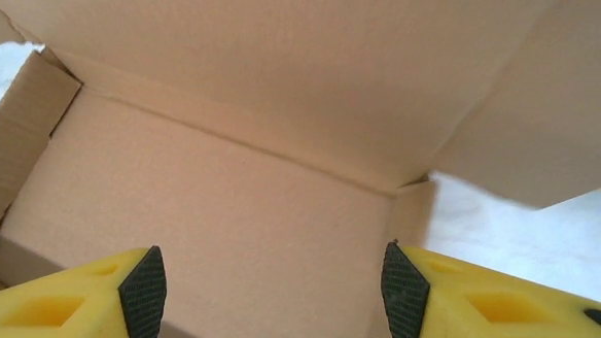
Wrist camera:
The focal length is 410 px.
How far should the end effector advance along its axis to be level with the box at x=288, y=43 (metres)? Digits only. 0.086
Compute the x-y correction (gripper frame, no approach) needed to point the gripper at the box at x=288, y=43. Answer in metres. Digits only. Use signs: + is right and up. (0.007, 0.028)
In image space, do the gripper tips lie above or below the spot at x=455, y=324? above
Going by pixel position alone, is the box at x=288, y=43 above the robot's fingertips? yes
